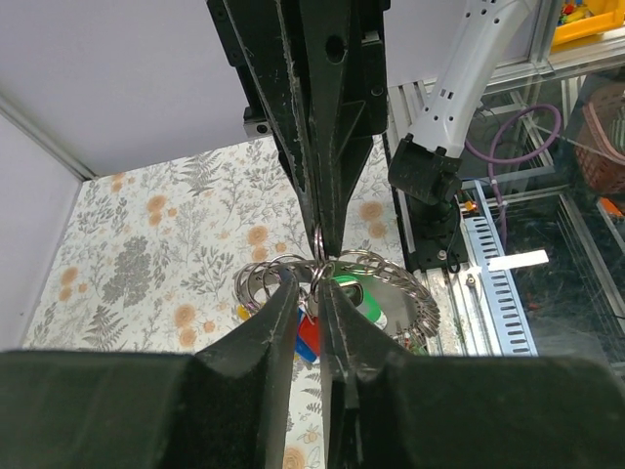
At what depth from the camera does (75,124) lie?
2.679ft

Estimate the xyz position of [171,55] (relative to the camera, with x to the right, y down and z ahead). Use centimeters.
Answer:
(-26.5, -34.1, 69.5)

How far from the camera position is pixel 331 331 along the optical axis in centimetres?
9.1

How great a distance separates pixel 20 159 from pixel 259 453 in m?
0.96

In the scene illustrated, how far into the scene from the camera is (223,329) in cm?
59.7

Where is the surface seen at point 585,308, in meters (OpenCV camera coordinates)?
(0.341, 0.086, 0.474)

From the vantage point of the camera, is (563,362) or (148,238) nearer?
(563,362)

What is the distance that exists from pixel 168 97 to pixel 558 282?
762 mm

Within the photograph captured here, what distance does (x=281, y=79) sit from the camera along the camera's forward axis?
0.15m

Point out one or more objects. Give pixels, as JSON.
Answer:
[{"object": "green tag", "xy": [354, 291]}, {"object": "red tag", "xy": [310, 334]}, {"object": "small silvery ring", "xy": [320, 260]}]

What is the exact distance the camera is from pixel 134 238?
0.75m

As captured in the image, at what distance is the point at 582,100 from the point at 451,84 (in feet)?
1.15

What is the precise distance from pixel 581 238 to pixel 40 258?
38.66 inches

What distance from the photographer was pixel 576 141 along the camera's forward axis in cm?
60.0

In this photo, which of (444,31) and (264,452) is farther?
(444,31)

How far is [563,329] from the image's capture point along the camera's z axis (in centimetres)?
46.8

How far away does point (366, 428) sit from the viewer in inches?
1.74

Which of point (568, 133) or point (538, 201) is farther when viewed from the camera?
point (568, 133)
